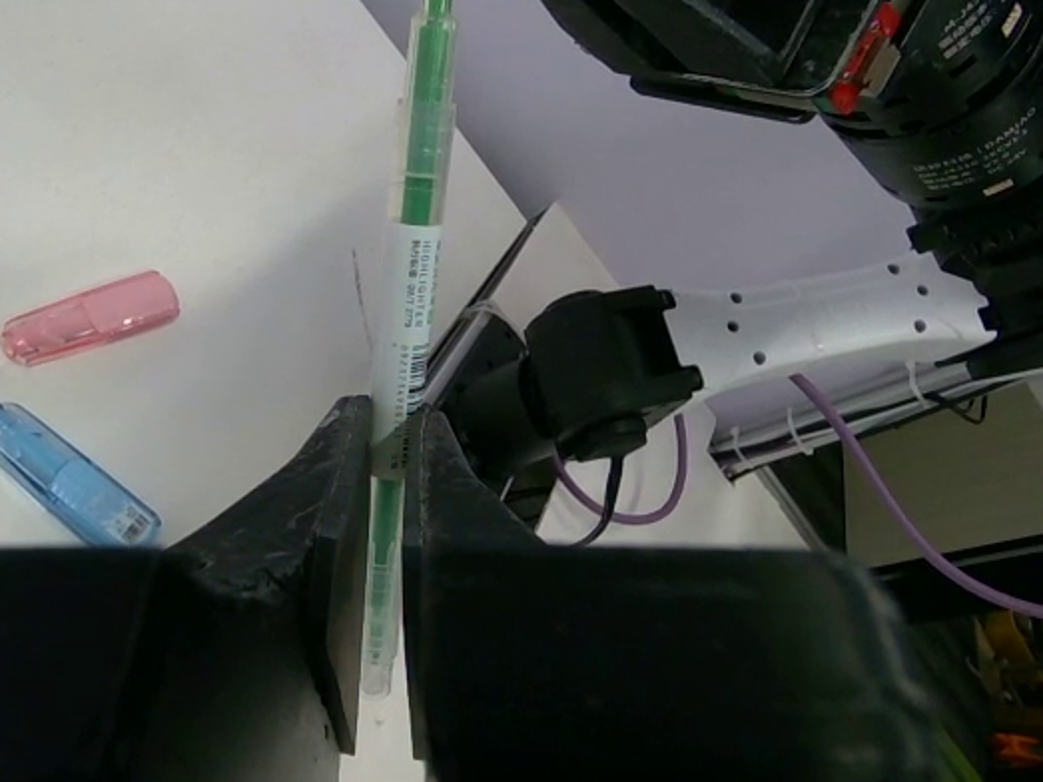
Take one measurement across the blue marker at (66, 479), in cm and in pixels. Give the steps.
Real span ≈ 2.3 cm
Opposite edges: (46, 505), (84, 457)
Span in the image = sqrt((84 - 46)^2 + (505 - 457)^2) = 61 px
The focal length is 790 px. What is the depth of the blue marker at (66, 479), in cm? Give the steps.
Depth = focal length * real span / span in the image = 790 * 2.3 / 61 = 29.8 cm
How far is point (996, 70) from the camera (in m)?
0.185
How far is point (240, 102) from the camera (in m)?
0.492
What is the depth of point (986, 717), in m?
3.148
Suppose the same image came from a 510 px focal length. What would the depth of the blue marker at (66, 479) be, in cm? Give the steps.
Depth = focal length * real span / span in the image = 510 * 2.3 / 61 = 19.2 cm
